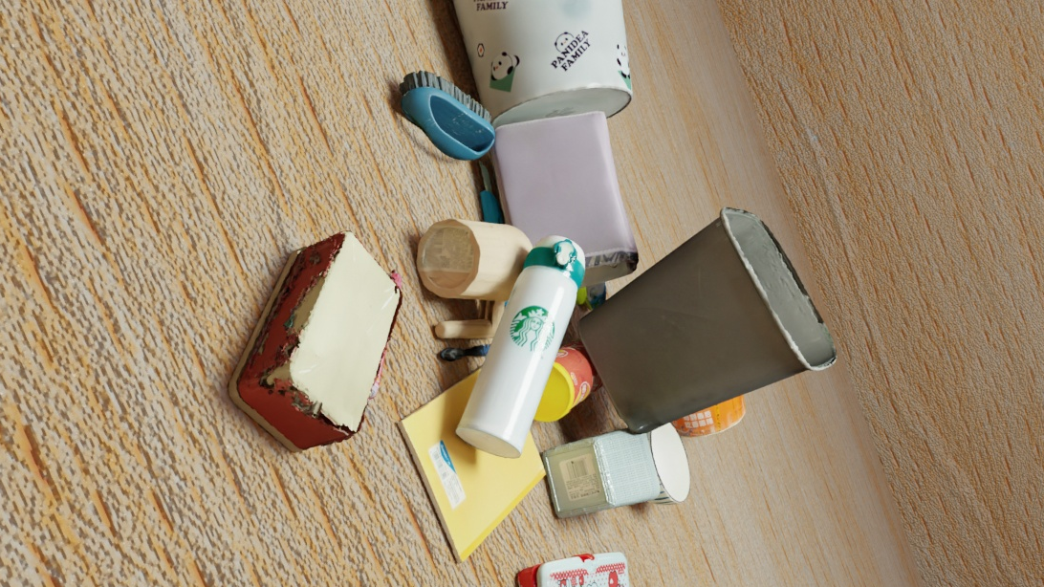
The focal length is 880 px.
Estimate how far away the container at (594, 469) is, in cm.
100.5
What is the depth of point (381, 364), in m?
0.777
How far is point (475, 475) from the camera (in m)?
0.875
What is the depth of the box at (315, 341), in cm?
68.6
